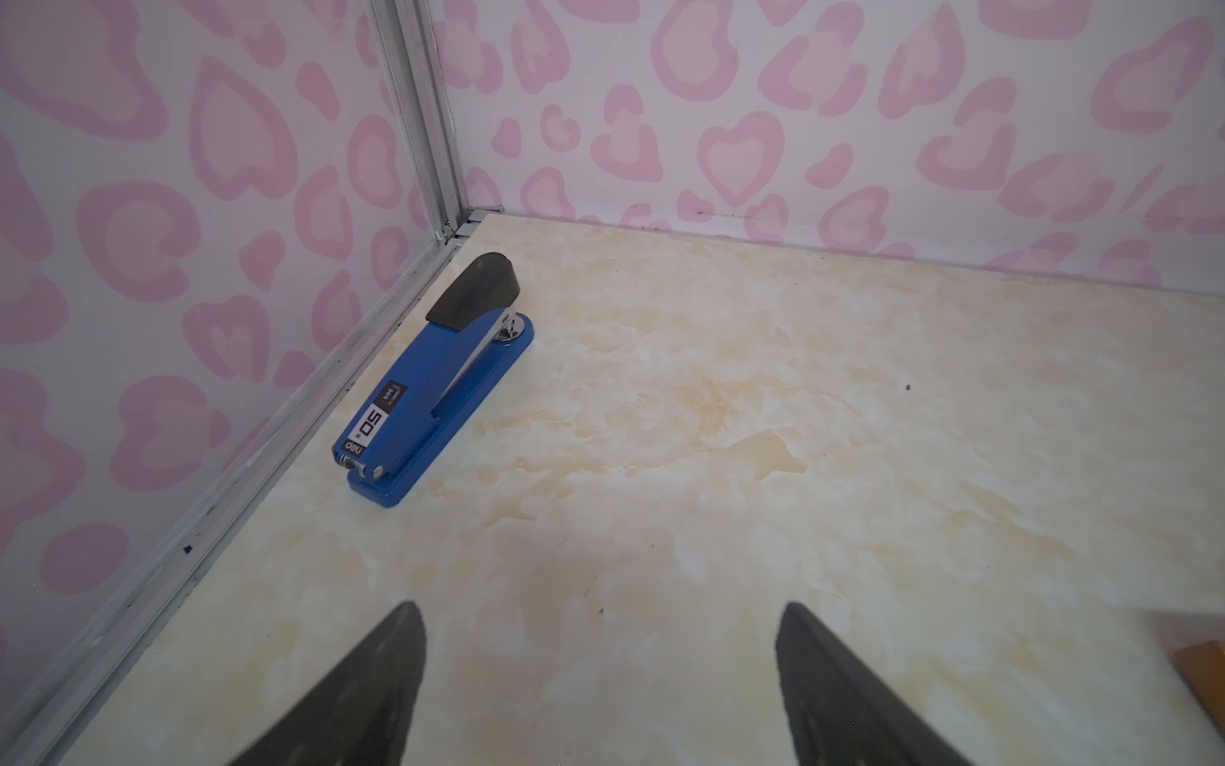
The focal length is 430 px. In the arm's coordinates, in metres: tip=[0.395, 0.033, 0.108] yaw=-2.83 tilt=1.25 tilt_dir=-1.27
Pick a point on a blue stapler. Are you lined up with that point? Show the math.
Blue stapler: pixel (474, 339)
Where the gripper would land if lowered straight down: (595, 718)
Error right in the image ≈ -0.074 m
Error up in the image ≈ 0.169 m
Image right, in the arm's axes = (cos(yaw), sin(yaw)) = (cos(-2.83), sin(-2.83)) = (-0.952, -0.307)
Image up, in the arm's axes = (-sin(yaw), cos(yaw)) = (0.307, -0.952)
Move = error right × image right + error up × image up = -0.074 × (-0.952, -0.307) + 0.169 × (0.307, -0.952) = (0.122, -0.138) m
New position = tip + move = (0.395, 0.033) + (0.122, -0.138) = (0.517, -0.105) m
Length of the move = √(0.122² + (-0.138)²) = 0.184 m
Lined up (within 0.02 m)? 0.184 ≥ 0.02, so no
